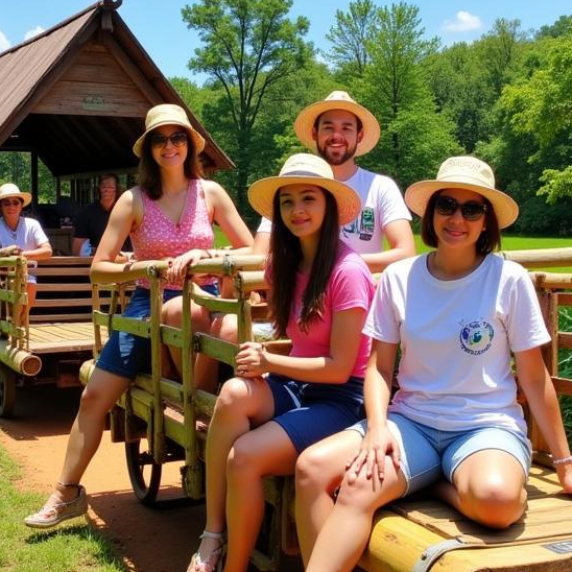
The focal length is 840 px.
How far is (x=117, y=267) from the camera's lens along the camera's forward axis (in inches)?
196

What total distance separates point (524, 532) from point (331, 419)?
3.15ft

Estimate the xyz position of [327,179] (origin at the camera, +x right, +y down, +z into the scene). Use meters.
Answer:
(0.19, -0.49, 3.85)

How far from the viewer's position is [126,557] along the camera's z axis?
5126 mm

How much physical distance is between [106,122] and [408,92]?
37207mm

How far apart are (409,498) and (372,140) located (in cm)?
232

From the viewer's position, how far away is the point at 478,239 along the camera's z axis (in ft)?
12.1

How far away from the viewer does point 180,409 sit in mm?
4900

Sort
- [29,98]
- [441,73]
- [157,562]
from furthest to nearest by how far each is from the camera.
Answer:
[441,73] > [29,98] > [157,562]

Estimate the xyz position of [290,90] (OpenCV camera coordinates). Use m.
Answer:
(0.29, -13.16, 55.95)

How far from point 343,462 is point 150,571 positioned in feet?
6.67

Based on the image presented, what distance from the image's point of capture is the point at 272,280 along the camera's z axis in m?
3.99

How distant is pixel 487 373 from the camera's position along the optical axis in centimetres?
357

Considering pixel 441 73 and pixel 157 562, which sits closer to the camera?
pixel 157 562

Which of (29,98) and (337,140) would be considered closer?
(337,140)

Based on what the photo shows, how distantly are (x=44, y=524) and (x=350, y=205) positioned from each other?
287 centimetres

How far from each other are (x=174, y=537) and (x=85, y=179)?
10381 millimetres

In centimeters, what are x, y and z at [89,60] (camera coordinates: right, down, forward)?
(-247, -283, 1028)

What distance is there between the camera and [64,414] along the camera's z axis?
9.11 metres

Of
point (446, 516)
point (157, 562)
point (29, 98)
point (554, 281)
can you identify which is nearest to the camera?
point (446, 516)

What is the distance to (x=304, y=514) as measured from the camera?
3.45 meters

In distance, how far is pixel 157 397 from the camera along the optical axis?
494 centimetres
